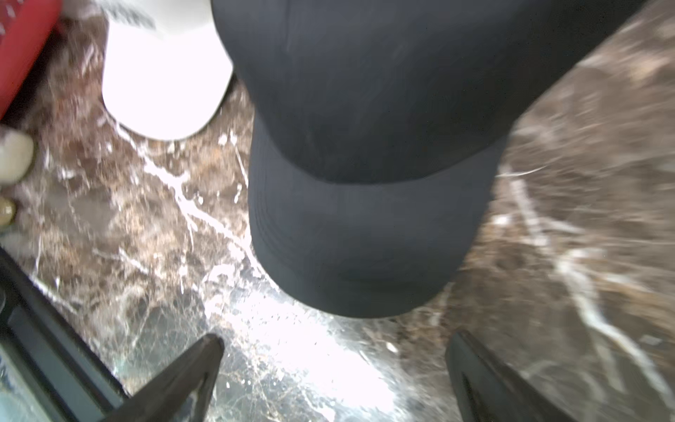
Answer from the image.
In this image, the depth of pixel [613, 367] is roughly 5 in.
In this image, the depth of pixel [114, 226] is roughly 10 in.
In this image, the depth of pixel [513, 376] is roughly 3 in.
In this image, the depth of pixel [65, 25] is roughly 14 in.
